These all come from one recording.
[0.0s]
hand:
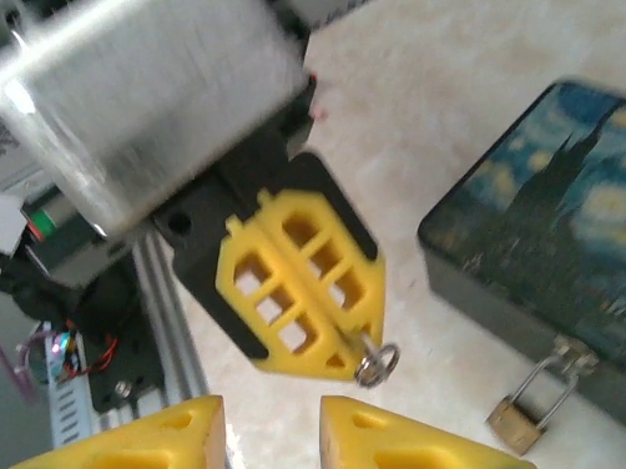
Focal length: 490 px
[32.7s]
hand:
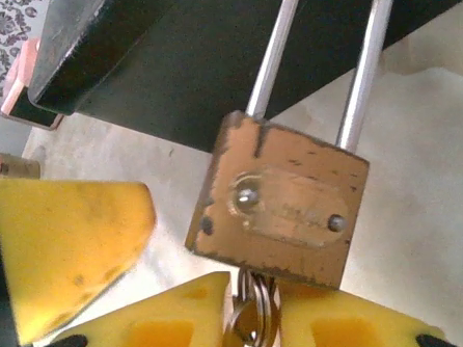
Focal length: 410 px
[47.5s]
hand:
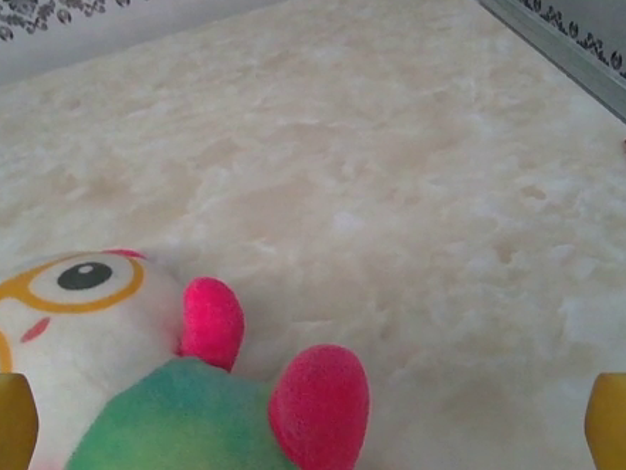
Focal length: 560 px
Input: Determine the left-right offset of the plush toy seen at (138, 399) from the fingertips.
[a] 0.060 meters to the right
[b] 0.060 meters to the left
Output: [b]
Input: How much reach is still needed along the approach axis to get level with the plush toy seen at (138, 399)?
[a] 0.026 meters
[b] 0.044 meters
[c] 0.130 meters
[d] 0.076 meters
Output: [d]
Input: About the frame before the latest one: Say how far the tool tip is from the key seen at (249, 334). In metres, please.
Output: 0.016 meters
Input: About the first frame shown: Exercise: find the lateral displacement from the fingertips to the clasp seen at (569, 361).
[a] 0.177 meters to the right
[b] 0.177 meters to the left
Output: [a]
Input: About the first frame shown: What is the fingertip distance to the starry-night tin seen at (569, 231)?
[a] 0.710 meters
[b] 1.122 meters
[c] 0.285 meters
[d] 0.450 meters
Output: [c]
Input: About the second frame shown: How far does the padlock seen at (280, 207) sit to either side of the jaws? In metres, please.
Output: 0.005 meters to the right
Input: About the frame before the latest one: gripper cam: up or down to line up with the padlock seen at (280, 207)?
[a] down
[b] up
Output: [b]
